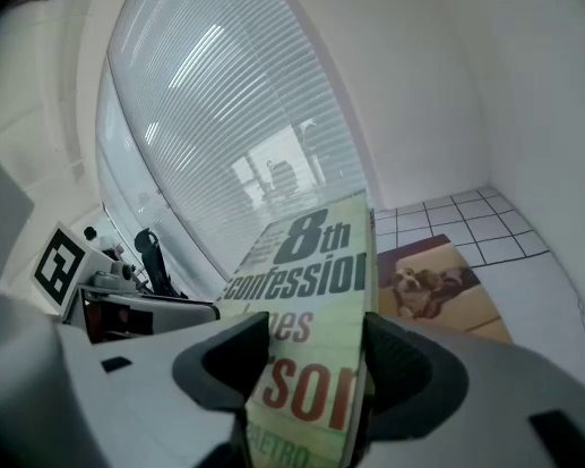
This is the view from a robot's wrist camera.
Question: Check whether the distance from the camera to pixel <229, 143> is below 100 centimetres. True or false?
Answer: True.

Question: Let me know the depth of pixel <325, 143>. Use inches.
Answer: Somewhere near 15.5 inches.

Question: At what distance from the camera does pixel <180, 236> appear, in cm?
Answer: Its depth is about 110.2 centimetres.

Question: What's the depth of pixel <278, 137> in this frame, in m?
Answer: Maybe 0.444 metres.

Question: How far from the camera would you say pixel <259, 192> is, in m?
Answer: Around 0.587 metres.

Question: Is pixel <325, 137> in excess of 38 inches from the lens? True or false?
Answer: False.

